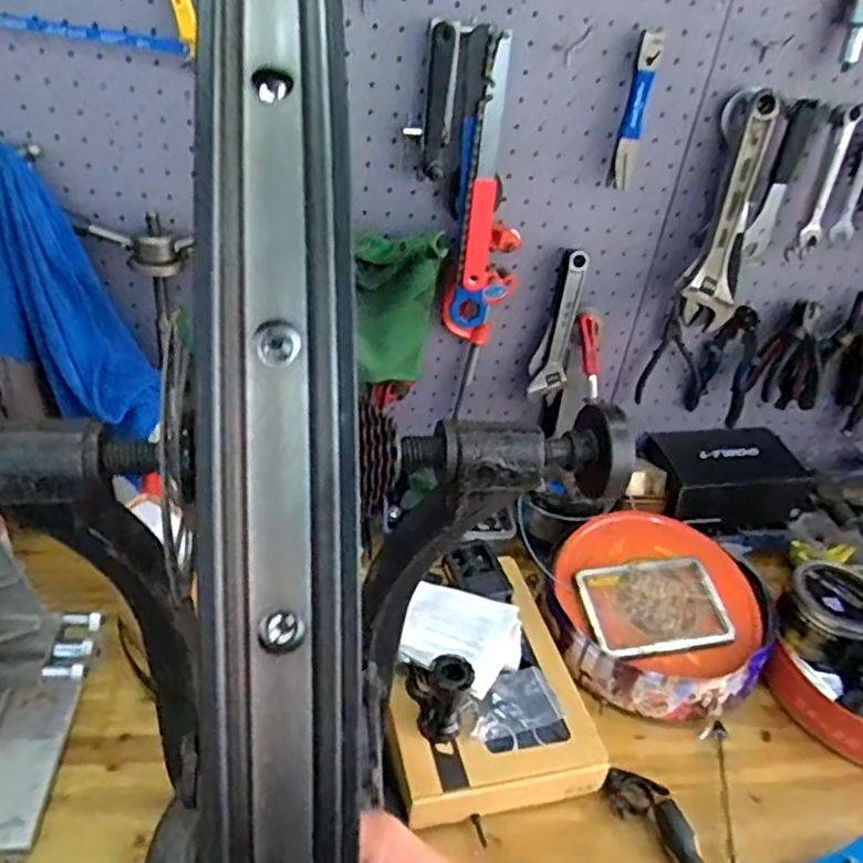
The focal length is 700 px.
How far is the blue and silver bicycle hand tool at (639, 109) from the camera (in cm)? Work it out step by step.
Opposite edges: (655, 29), (615, 187)
Real size across the view ≈ 19.1 cm
Size in pixels = √((655 − 615)² + (187 − 29)²) = 163 px
Distance = focal length × real size / size in pixels = 700 × 19.1 / 163 = 82.0 cm
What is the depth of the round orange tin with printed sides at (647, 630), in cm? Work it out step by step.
Opposite edges: (550, 614), (772, 614)
Real size across the view ≈ 29.4 cm
Size in pixels = 772 − 550 = 222 px
Distance = focal length × real size / size in pixels = 700 × 29.4 / 222 = 92.7 cm
